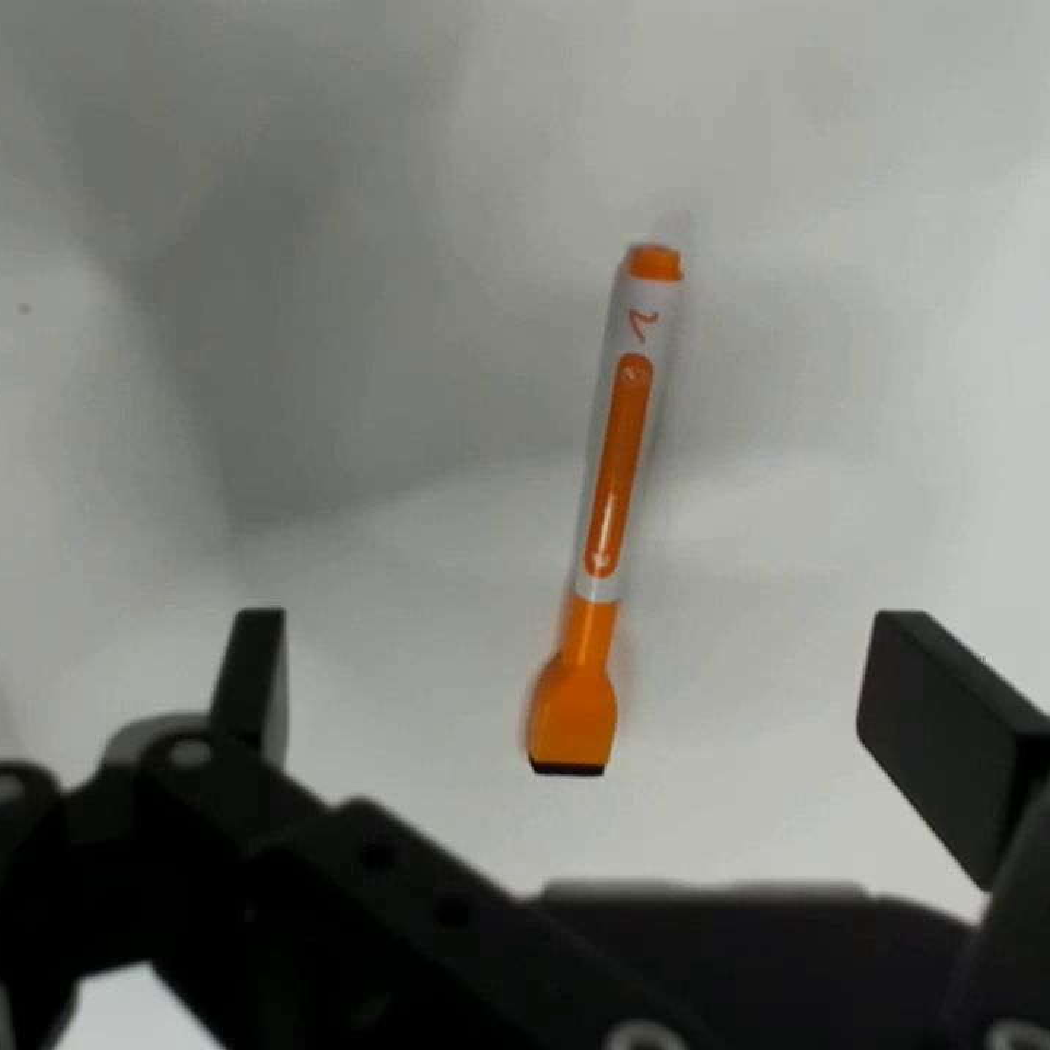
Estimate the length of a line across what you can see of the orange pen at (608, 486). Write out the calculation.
True size ≈ 12.3 cm
Endpoints: (565, 773), (645, 244)
Size in the image = sqrt((645 - 565)^2 + (773 - 244)^2) = 535 px
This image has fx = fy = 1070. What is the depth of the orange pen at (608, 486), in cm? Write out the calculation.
Distance = focal length * true size / size in the image = 1070 * 12.3 / 535 = 24.6 cm
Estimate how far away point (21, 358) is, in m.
0.21
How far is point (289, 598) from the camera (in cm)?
24.1
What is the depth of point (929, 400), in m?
0.23
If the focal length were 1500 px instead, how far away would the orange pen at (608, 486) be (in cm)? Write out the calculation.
Distance = focal length * true size / size in the image = 1500 * 12.3 / 535 = 34.5 cm
